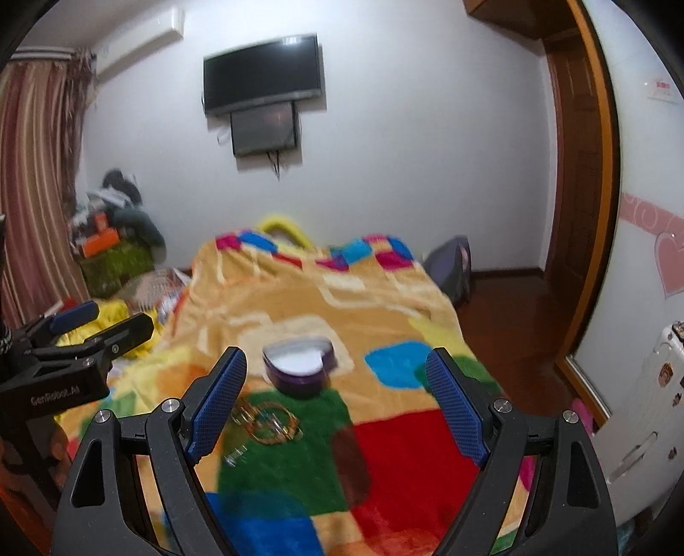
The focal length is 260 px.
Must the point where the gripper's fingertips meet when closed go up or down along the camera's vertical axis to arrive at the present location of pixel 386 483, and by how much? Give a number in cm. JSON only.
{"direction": "down", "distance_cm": 14.7}

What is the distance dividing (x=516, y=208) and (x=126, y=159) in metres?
2.88

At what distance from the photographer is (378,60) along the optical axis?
1.14m

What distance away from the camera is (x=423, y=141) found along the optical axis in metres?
1.36

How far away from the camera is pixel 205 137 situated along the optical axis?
1.35 meters

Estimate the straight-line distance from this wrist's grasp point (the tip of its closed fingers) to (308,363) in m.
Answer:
0.23

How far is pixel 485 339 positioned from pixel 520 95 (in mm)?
1693

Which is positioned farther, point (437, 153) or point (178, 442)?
point (437, 153)

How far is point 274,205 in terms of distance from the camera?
61.25 inches

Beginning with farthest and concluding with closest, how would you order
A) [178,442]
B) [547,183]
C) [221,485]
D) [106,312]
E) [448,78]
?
1. [547,183]
2. [448,78]
3. [106,312]
4. [221,485]
5. [178,442]

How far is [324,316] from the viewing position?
0.47 meters

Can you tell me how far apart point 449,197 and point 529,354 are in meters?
1.06

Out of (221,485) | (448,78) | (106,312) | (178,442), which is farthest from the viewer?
(448,78)

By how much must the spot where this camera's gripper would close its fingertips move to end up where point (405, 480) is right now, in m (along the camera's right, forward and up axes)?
(0.066, 0.058, -0.146)

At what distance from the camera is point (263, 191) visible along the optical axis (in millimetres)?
1516

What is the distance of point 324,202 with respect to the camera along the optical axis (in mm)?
1545

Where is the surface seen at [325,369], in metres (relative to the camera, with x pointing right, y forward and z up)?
(-0.011, 0.331, -0.112)

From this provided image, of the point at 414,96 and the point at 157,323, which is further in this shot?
the point at 414,96

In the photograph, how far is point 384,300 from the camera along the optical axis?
2.197ft

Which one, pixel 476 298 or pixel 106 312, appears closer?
pixel 106 312

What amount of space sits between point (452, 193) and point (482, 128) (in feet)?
1.69

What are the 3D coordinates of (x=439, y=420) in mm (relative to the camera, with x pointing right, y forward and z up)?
(114, 240, -147)

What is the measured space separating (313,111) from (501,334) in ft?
5.42

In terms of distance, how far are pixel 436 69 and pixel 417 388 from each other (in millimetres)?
1763

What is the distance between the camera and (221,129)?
1331 mm

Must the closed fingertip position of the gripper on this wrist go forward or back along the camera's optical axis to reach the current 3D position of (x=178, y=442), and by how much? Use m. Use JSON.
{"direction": "back", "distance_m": 0.065}

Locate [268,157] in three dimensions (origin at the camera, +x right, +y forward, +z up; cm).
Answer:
(-38.9, 142.4, 75.1)
